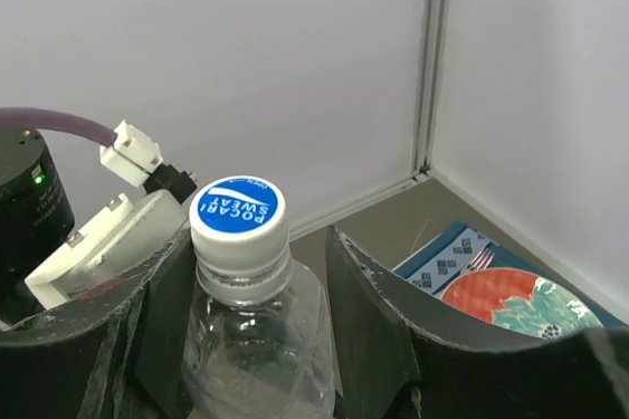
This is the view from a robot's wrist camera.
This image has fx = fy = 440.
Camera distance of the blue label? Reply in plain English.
The camera is 5.0 inches from the blue label.
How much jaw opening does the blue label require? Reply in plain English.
My estimate is 0.9 inches.
